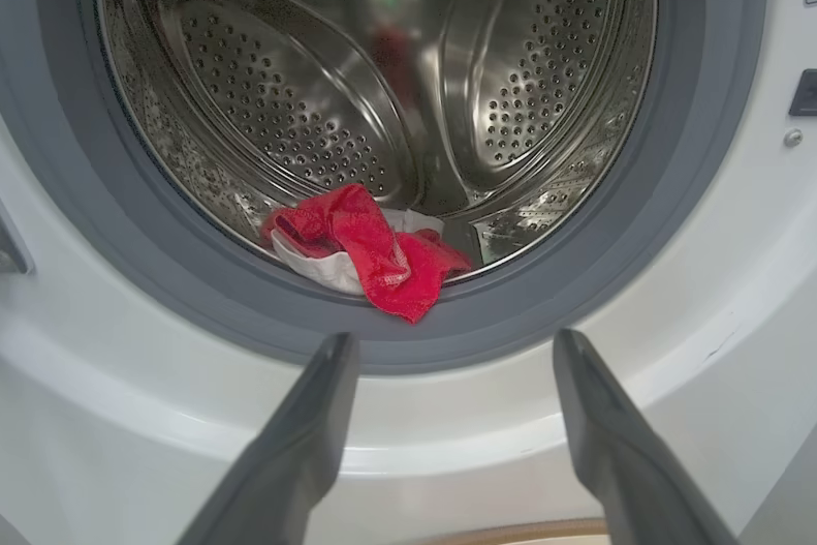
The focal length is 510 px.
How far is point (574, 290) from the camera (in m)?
0.298
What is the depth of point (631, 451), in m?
0.076
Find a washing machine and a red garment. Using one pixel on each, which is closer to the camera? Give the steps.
Washing machine: pixel (677, 89), depth ≈ 24.3 cm
Red garment: pixel (406, 262), depth ≈ 36.2 cm
Depths: 24.3 < 36.2
Closer to the camera: washing machine
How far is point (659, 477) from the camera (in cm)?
7.1
